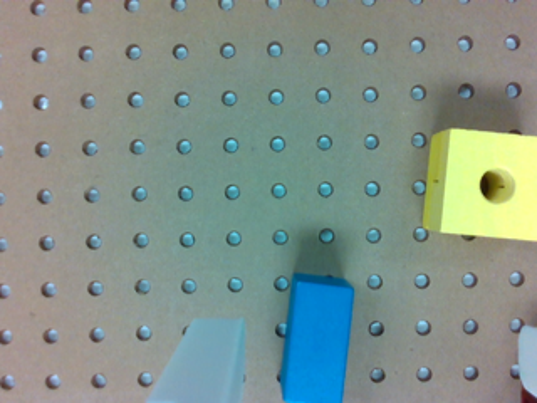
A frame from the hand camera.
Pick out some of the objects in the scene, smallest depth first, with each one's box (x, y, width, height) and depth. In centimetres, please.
yellow block with hole: [423, 129, 114, 111]; 24.7 cm
blue rectangular block: [280, 274, 74, 129]; 24.9 cm

